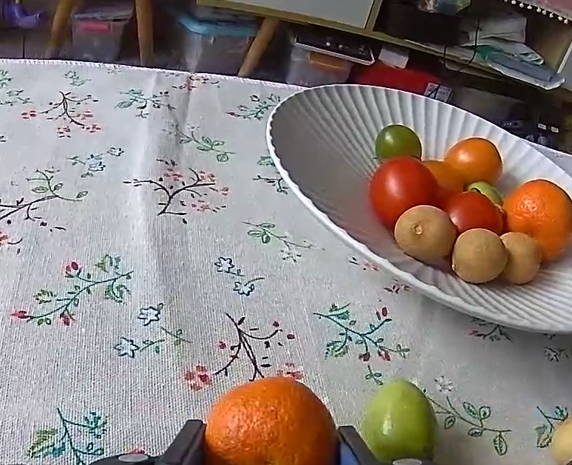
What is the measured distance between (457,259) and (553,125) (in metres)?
1.30

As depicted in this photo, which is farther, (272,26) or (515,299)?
(272,26)

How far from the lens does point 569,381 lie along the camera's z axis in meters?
0.24

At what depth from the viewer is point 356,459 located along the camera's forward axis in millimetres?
112

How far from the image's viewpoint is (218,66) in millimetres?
1220

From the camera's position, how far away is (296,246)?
261mm

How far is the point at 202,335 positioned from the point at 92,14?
109.9 centimetres

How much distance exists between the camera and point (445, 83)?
128.4 cm

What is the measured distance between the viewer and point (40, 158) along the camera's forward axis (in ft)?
0.90

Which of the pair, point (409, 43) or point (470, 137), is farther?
point (409, 43)

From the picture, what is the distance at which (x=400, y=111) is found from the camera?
1.142ft

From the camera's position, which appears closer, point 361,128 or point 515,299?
point 515,299

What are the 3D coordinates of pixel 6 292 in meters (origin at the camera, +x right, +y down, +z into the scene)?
(-0.111, 0.021, 0.198)

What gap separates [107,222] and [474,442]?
18.6cm

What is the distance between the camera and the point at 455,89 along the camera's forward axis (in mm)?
1309

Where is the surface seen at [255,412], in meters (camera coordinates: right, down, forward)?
(-0.007, 0.043, 0.129)

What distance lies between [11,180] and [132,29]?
102.9 cm
